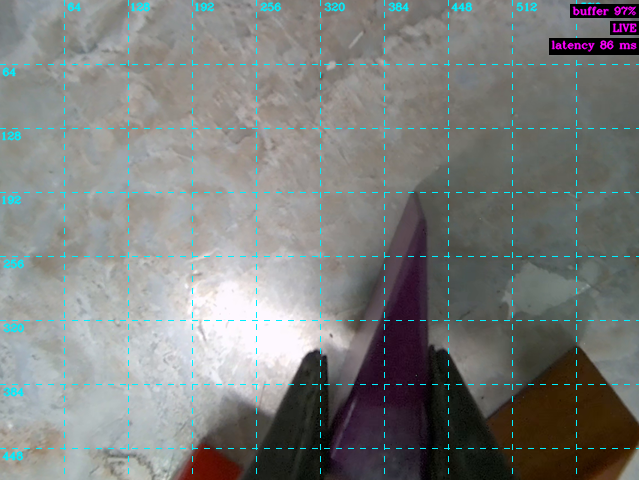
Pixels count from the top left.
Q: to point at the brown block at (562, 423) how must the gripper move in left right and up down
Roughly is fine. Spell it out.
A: Five centimetres right, zero centimetres down
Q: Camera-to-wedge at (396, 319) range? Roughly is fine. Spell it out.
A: Eight centimetres
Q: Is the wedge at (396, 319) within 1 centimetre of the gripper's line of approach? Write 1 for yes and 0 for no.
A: 0
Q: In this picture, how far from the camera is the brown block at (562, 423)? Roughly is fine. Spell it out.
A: Nine centimetres
